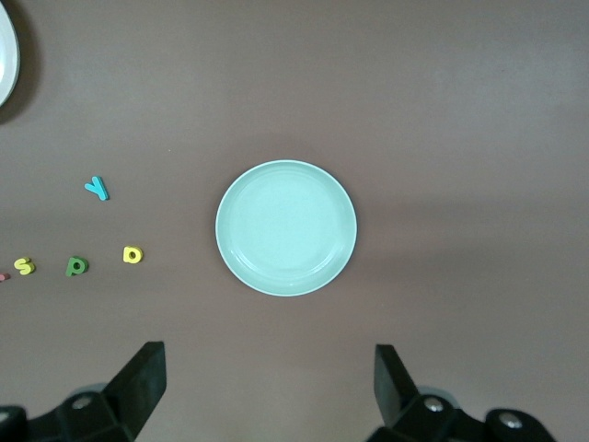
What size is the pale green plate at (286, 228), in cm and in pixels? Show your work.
Actual size ≈ 20.0 cm
Opposite edges: (215, 228), (357, 228)
Apparent size = 357 − 215 = 142 px
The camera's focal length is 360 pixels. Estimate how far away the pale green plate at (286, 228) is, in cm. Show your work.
Depth = focal length × actual size ÷ apparent size = 360 × 20.0 ÷ 142 = 50.7 cm
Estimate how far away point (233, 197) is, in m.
0.501
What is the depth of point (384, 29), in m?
0.469
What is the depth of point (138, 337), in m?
0.564
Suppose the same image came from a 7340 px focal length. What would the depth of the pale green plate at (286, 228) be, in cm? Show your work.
Depth = focal length × actual size ÷ apparent size = 7340 × 20.0 ÷ 142 = 1033.8 cm
